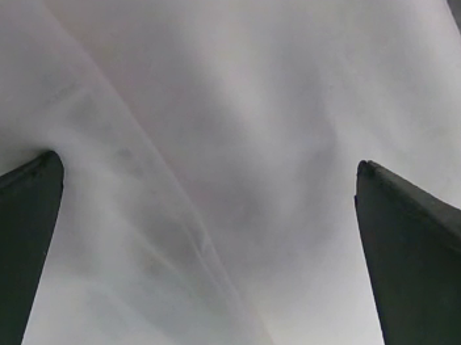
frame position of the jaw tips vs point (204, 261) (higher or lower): higher
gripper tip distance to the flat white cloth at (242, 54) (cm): 3.6
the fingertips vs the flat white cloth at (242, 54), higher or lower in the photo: lower
